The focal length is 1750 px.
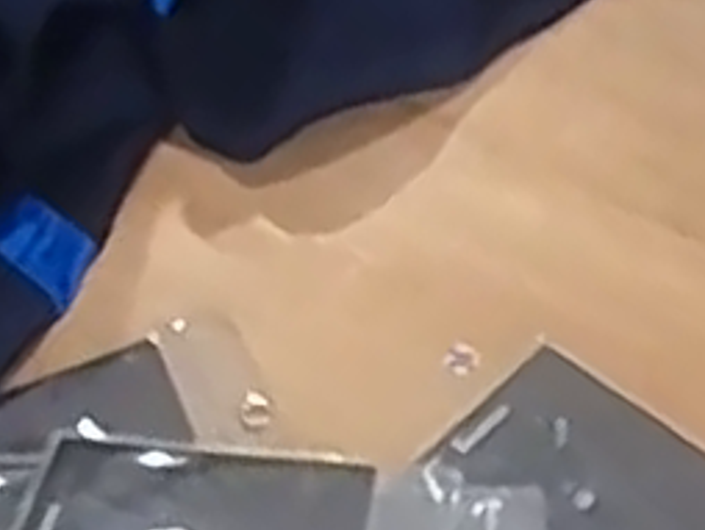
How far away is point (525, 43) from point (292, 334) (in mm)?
150

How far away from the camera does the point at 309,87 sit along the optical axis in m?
0.624

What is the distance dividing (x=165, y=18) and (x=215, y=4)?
0.020m

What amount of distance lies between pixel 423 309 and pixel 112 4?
0.144 meters

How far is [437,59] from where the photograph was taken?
2.101ft

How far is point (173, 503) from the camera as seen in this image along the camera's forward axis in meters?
0.531

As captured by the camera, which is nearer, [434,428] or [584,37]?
[434,428]

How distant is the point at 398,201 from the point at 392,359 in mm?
70

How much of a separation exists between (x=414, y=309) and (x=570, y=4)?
14.5 centimetres

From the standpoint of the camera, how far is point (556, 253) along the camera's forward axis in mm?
591

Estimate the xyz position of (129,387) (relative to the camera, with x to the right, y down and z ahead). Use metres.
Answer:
(-0.072, 0.040, 0.571)

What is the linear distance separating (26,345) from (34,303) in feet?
0.048

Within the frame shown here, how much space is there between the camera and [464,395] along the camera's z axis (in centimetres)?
55.5

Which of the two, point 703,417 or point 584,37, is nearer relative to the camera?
point 703,417

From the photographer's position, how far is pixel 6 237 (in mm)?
589

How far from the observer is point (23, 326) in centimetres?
58.7

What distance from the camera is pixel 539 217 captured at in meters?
0.602

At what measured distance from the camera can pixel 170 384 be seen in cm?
56.9

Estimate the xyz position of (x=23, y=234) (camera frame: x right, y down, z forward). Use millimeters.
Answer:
(-109, -10, 592)

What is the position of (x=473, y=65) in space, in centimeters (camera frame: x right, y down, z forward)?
(4.4, -7.3, 64.4)
